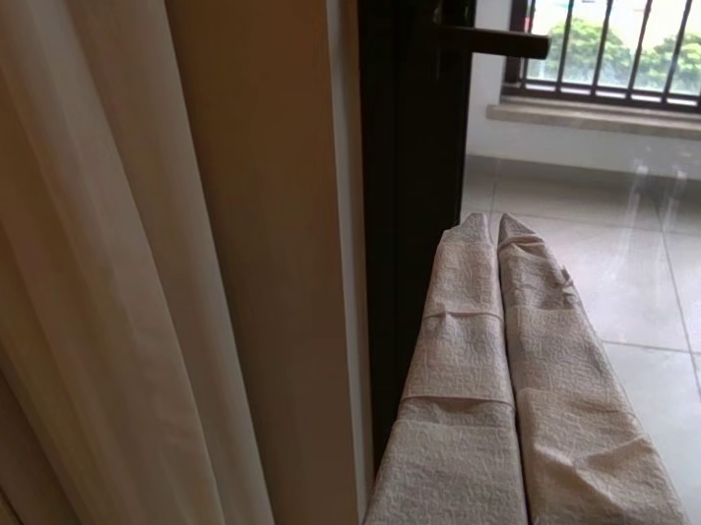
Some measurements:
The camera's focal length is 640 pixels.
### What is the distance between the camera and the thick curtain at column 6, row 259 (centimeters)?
56.3 cm

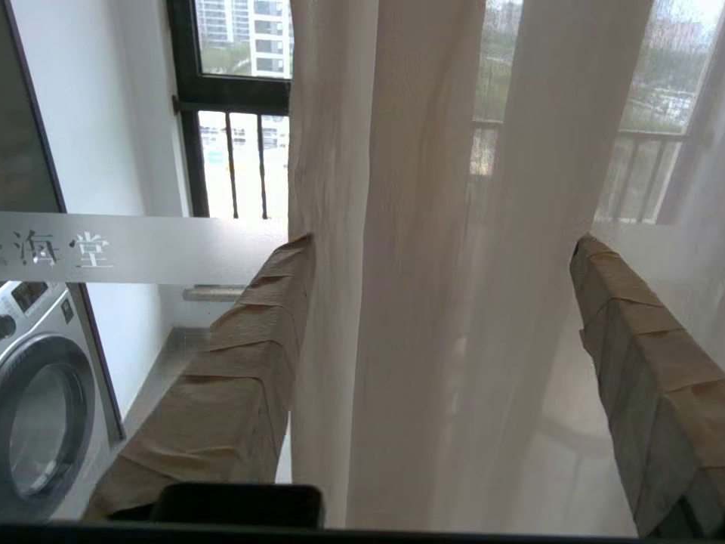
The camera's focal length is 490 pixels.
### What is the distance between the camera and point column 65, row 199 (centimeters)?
136.7 cm

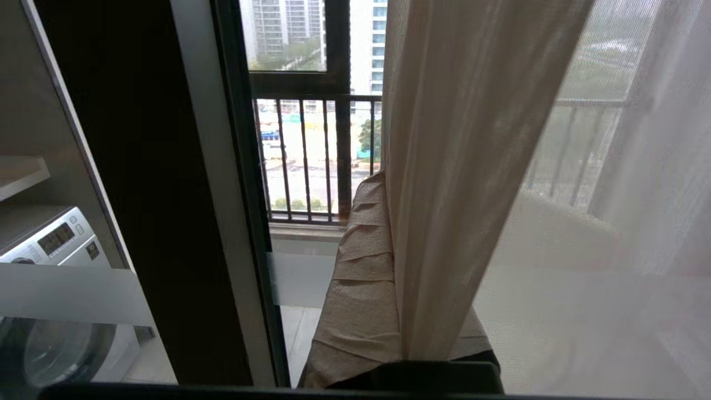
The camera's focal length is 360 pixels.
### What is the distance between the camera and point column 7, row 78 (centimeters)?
112.6 cm

